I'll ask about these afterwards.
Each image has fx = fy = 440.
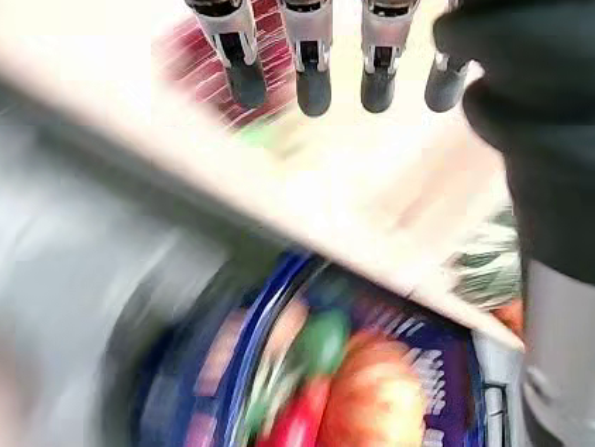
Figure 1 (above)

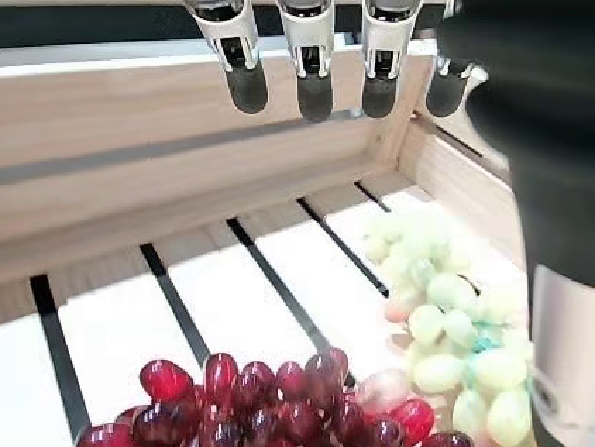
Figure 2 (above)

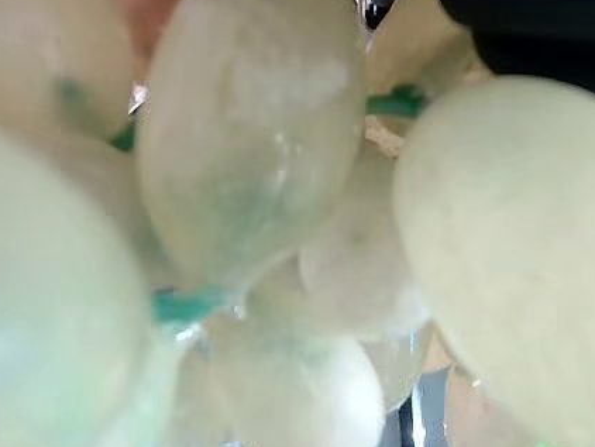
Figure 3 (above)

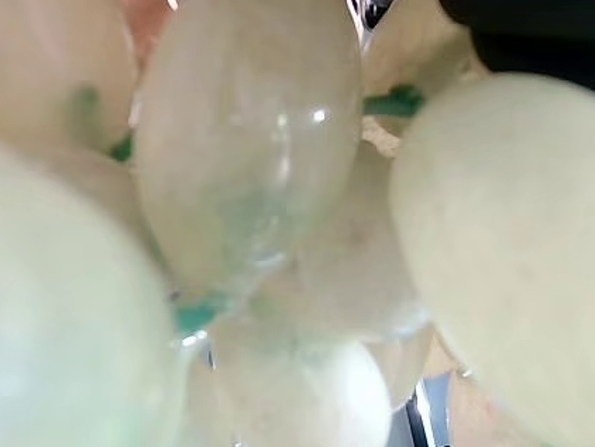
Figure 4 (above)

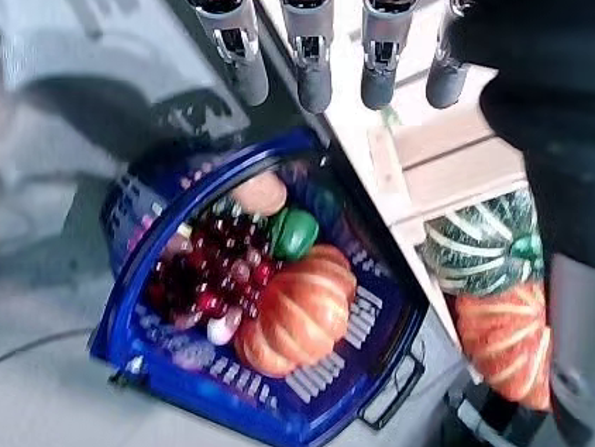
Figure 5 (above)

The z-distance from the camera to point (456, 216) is 18.8 in.
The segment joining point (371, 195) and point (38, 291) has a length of 22.8 in.
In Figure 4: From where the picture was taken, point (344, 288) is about 2.7 in away.
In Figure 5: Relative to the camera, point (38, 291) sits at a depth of 29.1 in.
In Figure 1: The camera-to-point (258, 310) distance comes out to 17.4 in.
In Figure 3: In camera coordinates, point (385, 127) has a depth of 2.8 in.
